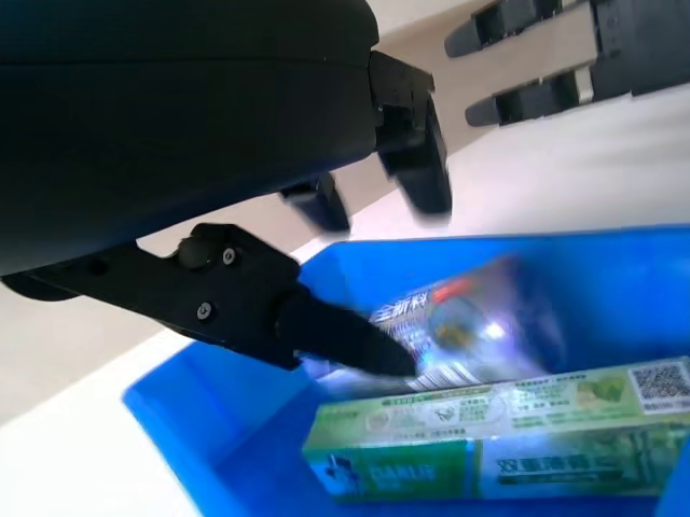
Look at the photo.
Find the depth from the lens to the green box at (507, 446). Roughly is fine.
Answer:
About 14 cm.
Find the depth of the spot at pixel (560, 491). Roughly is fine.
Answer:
About 14 cm.
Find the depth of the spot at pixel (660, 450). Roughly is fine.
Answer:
About 12 cm.
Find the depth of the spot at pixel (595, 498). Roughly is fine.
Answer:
About 14 cm.
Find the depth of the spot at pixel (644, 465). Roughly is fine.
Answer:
About 13 cm.
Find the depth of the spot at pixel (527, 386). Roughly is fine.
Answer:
About 15 cm.
